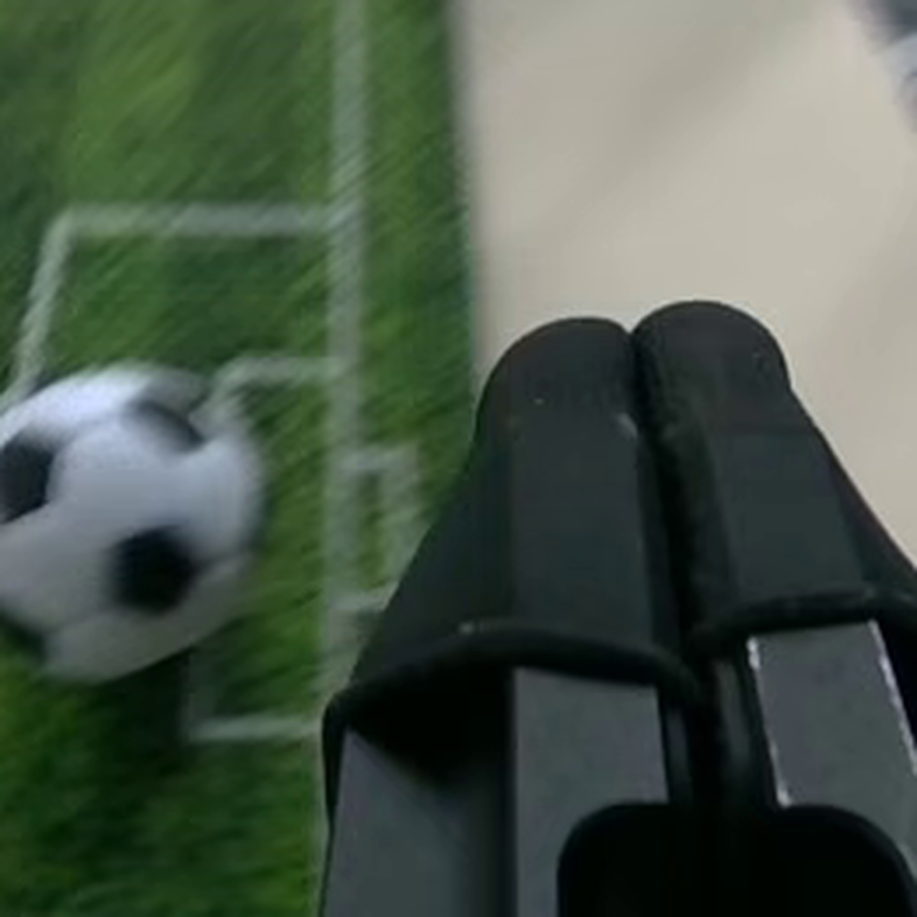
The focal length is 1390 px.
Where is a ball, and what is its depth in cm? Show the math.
Location: (103, 516)
Edges: (103, 369), (103, 680)
Size in pixels = 680 − 369 = 311 px
Physical size ≈ 2.4 cm
Distance from the camera = focal length × physical size ÷ size in pixels = 1390 × 2.4 ÷ 311 = 10.7 cm
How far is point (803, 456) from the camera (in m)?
0.078
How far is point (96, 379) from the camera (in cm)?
11.0
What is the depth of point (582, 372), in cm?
9.5
